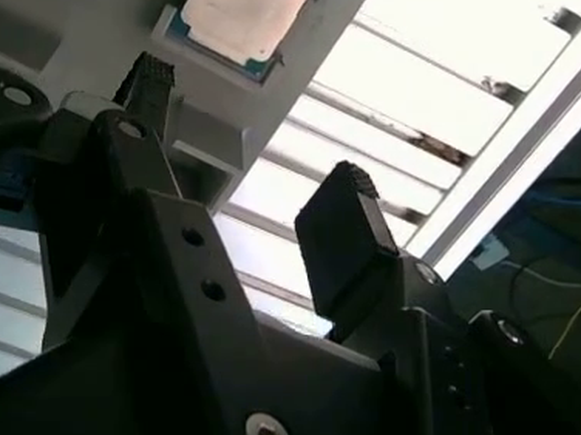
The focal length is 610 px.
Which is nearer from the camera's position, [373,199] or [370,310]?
[370,310]

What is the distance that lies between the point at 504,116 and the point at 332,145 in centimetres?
8.4

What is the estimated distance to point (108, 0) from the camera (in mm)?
251

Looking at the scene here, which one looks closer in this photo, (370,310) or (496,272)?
(370,310)

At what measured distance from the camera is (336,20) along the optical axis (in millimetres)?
267

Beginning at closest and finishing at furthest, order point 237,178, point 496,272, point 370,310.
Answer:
point 370,310 → point 237,178 → point 496,272

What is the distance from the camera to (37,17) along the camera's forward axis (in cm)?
25.1

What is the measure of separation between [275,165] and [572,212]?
117.0cm

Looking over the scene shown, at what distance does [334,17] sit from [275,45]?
0.03 m

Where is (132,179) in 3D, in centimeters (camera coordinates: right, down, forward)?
(-2.6, -0.6, 9.7)

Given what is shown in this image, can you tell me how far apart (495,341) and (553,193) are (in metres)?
1.26

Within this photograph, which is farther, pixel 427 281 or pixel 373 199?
pixel 373 199

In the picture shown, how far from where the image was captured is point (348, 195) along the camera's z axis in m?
0.15

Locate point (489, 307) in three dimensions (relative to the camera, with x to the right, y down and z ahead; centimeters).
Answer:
(46.2, 21.0, 153.7)

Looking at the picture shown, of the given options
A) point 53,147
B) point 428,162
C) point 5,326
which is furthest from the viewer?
point 5,326

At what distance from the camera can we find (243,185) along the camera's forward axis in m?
0.32

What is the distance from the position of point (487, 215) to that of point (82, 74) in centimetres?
22.2

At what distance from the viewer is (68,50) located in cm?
26.1

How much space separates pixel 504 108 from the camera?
0.31 meters

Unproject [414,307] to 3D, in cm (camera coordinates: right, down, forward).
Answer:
(2.1, 1.6, 11.2)

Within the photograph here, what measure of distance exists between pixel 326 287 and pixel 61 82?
0.19 meters

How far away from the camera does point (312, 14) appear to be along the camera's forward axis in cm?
26.3

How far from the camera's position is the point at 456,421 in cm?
8.6
